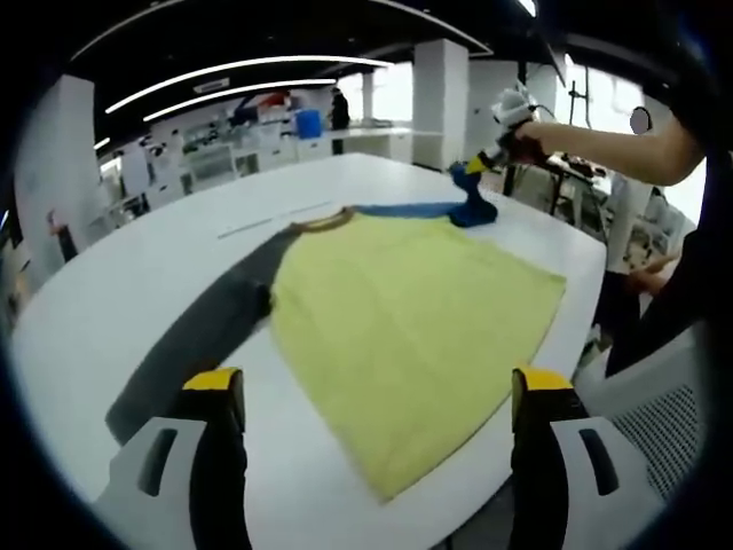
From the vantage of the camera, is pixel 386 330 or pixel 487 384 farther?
pixel 386 330

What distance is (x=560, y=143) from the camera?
0.28m

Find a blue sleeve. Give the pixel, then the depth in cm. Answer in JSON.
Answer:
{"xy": [419, 211], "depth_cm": 49.6}

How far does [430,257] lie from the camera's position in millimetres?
359

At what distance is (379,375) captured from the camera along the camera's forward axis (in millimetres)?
204

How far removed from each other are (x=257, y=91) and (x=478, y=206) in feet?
22.78

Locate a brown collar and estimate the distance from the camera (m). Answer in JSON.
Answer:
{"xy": [326, 222], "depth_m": 0.451}

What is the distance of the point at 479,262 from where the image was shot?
349 mm

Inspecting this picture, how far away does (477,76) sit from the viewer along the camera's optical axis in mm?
3512

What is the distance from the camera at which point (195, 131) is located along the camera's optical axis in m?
4.11

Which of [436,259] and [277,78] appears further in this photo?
[277,78]

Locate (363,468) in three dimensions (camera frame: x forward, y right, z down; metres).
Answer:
(0.135, -0.010, 0.146)

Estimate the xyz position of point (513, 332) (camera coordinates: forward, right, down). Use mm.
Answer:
(238, 155, 72)

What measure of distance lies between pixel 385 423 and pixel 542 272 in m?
0.33

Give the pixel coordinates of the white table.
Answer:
(125, 287)

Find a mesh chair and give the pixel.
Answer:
[677, 423]

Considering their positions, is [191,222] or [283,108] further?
[283,108]

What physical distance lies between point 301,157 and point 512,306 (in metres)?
2.44

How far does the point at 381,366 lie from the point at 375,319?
2.35 inches

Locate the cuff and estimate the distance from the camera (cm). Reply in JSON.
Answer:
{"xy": [472, 194], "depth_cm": 46.4}

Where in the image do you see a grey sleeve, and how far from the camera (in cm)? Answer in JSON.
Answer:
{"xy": [202, 338], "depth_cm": 22.3}

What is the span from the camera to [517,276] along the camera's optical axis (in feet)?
1.05

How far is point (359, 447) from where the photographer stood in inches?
5.88
